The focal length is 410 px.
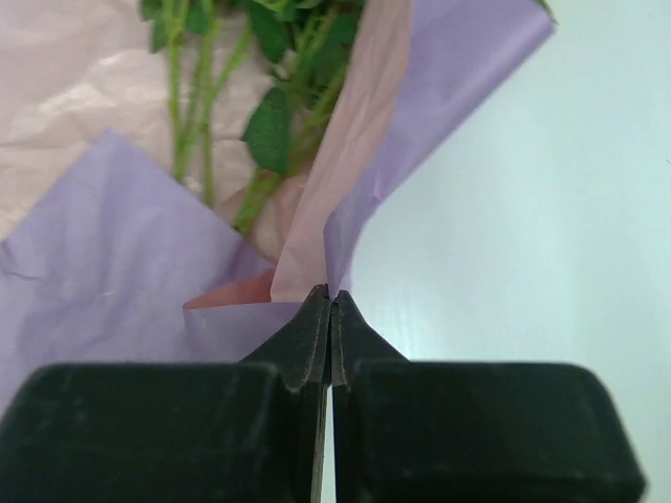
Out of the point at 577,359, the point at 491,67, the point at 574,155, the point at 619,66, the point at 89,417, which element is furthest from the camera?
the point at 619,66

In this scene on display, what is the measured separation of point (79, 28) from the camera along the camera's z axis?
0.269 m

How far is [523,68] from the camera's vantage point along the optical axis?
0.316 metres

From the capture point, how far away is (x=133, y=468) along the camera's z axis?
29 millimetres

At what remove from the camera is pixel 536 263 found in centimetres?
29.3

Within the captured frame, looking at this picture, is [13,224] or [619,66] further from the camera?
[619,66]

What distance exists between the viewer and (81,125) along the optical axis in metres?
0.258

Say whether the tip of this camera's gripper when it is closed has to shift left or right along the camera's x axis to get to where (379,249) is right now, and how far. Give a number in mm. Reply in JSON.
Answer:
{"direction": "right", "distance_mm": 31}

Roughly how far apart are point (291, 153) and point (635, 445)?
311 millimetres

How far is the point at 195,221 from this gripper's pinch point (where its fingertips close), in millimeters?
145

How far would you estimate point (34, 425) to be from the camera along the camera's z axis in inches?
1.22

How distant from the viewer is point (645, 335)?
299mm

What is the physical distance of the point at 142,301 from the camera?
24.5 cm

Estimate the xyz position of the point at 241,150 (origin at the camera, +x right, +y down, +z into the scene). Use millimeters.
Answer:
(-63, -67, 272)

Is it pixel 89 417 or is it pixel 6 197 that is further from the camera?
pixel 6 197

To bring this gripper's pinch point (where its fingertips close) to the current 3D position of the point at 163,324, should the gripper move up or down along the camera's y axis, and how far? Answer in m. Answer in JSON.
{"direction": "down", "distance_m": 0.026}

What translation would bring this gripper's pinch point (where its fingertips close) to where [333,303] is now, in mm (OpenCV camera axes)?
(2, -2, -21)

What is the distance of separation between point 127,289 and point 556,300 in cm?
28.6

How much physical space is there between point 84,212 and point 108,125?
0.059 metres

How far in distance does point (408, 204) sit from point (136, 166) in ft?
0.586

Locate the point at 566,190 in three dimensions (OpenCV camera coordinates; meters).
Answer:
(0.174, -0.046, 0.309)

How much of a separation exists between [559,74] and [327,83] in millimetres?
197

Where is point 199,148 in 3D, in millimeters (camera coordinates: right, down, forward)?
(-90, -67, 267)

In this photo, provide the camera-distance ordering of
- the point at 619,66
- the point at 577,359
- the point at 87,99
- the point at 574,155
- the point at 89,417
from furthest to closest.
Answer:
the point at 619,66
the point at 574,155
the point at 577,359
the point at 87,99
the point at 89,417

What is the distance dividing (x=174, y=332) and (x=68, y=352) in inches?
2.31

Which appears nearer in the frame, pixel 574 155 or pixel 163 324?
pixel 163 324

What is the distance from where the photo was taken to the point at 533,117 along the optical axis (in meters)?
0.312
